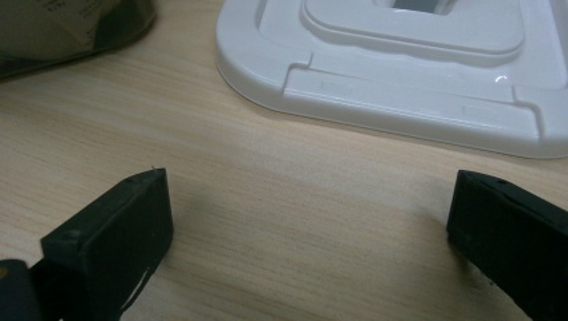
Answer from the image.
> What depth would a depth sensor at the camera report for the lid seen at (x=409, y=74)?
approximately 5.0in
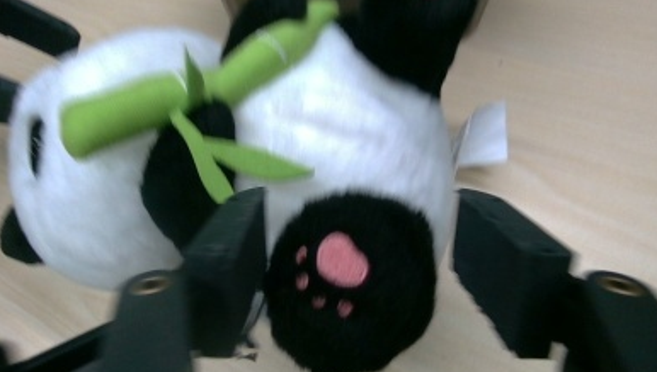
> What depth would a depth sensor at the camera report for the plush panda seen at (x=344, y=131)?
approximately 5.2in
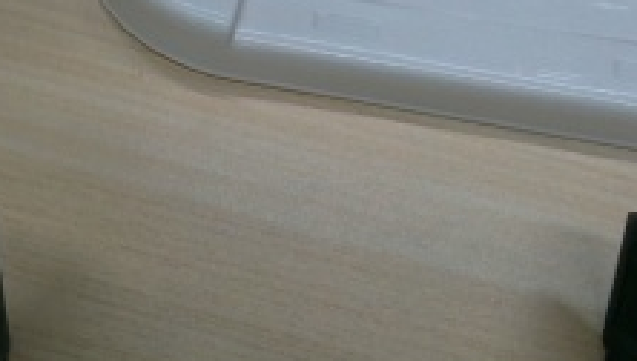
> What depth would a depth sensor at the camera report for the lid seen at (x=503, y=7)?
approximately 5.2in
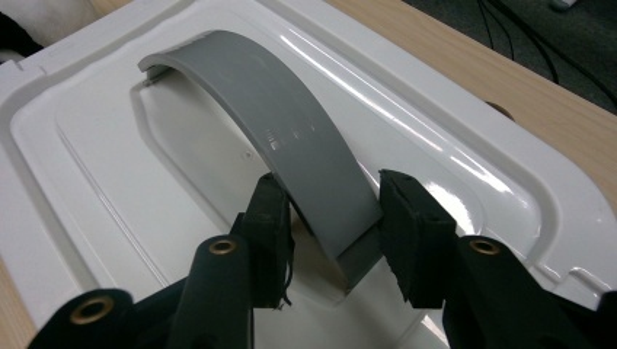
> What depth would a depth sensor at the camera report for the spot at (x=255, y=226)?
approximately 2.9in
